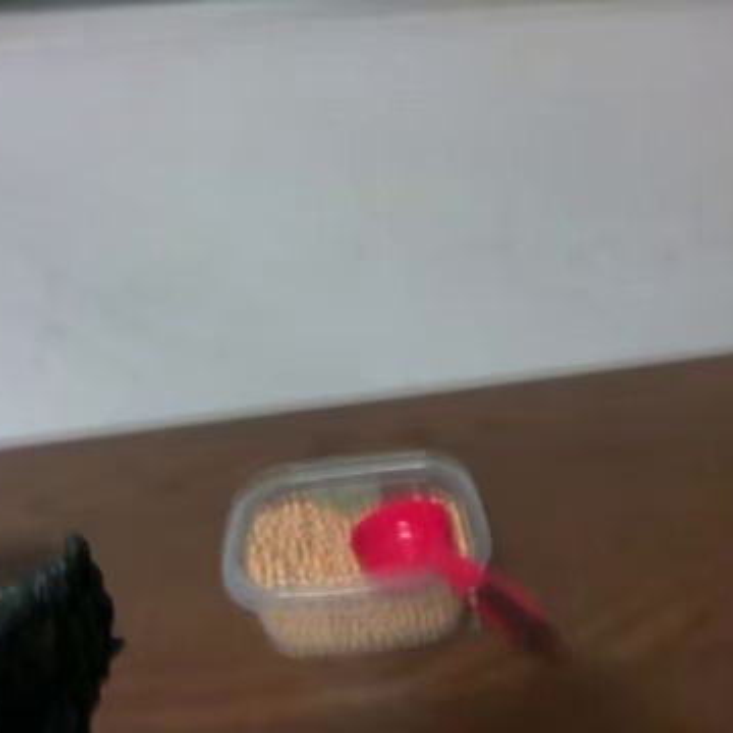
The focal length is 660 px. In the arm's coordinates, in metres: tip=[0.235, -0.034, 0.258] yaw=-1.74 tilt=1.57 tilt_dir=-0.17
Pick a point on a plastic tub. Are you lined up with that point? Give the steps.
Plastic tub: at (332, 613)
Spot straight below the gripper: below the picture
Offset right in the picture ≈ -0.065 m
Offset up in the picture ≈ 0.207 m
Picture right, in the arm's axes = (cos(yaw), sin(yaw)) = (cos(-1.74), sin(-1.74)) = (-0.168, -0.986)
Picture up, in the arm's axes = (-sin(yaw), cos(yaw)) = (0.986, -0.168)
Move = offset right * picture right + offset up * picture up = -0.065 * (-0.168, -0.986) + 0.207 * (0.986, -0.168) = (0.215, 0.029) m
Goal = tip + move = (0.235, -0.034) + (0.215, 0.029) = (0.450, -0.005) m
Distance to move = sqrt(0.215^2 + 0.029^2) = 0.217 m
Lined up (within 0.02 m)? 0.217 >= 0.02, so no
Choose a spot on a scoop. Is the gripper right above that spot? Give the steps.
Scoop: at (406, 546)
Spot straight below the gripper: below the picture
Offset right in the picture ≈ -0.023 m
Offset up in the picture ≈ 0.248 m
Picture right, in the arm's axes = (cos(yaw), sin(yaw)) = (cos(-1.74), sin(-1.74)) = (-0.168, -0.986)
Picture up, in the arm's axes = (-sin(yaw), cos(yaw)) = (0.986, -0.168)
Move = offset right * picture right + offset up * picture up = -0.023 * (-0.168, -0.986) + 0.248 * (0.986, -0.168) = (0.248, -0.019) m
Goal = tip + move = (0.235, -0.034) + (0.248, -0.019) = (0.483, -0.053) m
Distance to move = sqrt(0.248^2 + (-0.019)^2) = 0.249 m
Lined up (within 0.02 m)? 0.249 >= 0.02, so no
